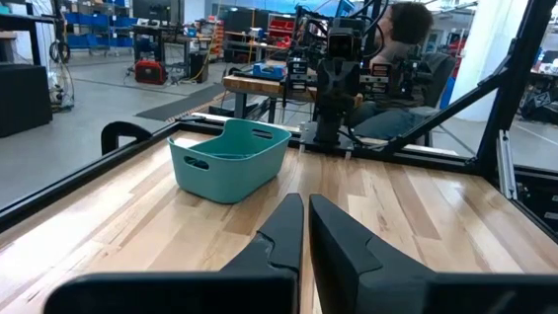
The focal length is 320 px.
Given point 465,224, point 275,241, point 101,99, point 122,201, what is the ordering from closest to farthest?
point 275,241 → point 122,201 → point 465,224 → point 101,99

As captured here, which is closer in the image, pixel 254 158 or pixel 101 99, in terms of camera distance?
pixel 254 158

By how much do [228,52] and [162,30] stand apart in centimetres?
100.7

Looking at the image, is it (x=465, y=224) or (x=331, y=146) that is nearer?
(x=465, y=224)

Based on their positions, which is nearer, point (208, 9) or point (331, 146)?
point (331, 146)

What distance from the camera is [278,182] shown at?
0.573m

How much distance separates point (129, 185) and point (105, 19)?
5.300m

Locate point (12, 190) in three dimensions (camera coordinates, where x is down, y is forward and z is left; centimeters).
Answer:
(20.3, 196.6, 163.6)

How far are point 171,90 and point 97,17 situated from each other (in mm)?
1453

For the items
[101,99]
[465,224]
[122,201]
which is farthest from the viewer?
[101,99]

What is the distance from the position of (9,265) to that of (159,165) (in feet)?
0.912

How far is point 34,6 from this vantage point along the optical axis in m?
3.706

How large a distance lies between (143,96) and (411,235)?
15.080 feet

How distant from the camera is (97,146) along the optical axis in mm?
2733

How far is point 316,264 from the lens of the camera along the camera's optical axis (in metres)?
0.090

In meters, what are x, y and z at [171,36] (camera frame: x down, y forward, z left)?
(-1.816, 4.789, 1.614)

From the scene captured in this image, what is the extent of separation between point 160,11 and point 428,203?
5118 millimetres

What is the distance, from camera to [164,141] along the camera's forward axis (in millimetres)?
696

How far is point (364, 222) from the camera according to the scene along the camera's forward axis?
0.473 metres

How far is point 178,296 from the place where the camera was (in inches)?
1.39

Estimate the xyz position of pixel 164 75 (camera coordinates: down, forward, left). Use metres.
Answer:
(-1.261, 4.950, 1.771)

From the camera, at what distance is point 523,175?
67.5 centimetres

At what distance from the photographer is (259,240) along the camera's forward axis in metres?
0.073
